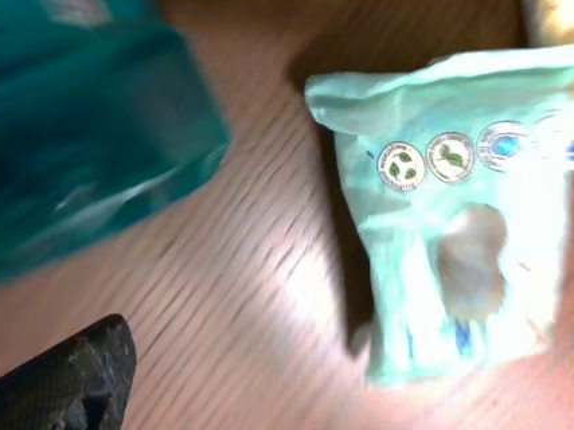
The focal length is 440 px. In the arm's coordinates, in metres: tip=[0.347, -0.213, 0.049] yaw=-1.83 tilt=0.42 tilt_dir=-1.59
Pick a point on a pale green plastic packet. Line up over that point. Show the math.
Pale green plastic packet: pixel (456, 242)
Spot straight below the gripper: (272, 235)
Offset right in the image: about 0.051 m
Offset up in the image: about 0.003 m
Image right, in the arm's axes = (cos(yaw), sin(yaw)) = (cos(-1.83), sin(-1.83)) = (-0.256, -0.967)
Image up, in the arm's axes = (-sin(yaw), cos(yaw)) = (0.967, -0.256)
Move = offset right * image right + offset up * image up = 0.051 * (-0.256, -0.967) + 0.003 * (0.967, -0.256) = (-0.010, -0.050) m
New position = tip + move = (0.347, -0.213) + (-0.010, -0.050) = (0.337, -0.263) m
Distance to move = sqrt((-0.010)^2 + (-0.050)^2) = 0.051 m
Lined up before moving (within 0.02 m)? 0.051 >= 0.02, so no
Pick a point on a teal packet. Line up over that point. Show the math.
Teal packet: pixel (39, 149)
Spot straight below the gripper: (272, 235)
Offset right in the image: about -0.054 m
Offset up in the image: about 0.043 m
Image right, in the arm's axes = (cos(yaw), sin(yaw)) = (cos(-1.83), sin(-1.83)) = (-0.256, -0.967)
Image up, in the arm's axes = (-sin(yaw), cos(yaw)) = (0.967, -0.256)
Move = offset right * image right + offset up * image up = -0.054 * (-0.256, -0.967) + 0.043 * (0.967, -0.256) = (0.055, 0.041) m
New position = tip + move = (0.347, -0.213) + (0.055, 0.041) = (0.402, -0.172) m
Distance to move = sqrt(0.055^2 + 0.041^2) = 0.069 m
Lined up before moving (within 0.02 m)? 0.069 >= 0.02, so no
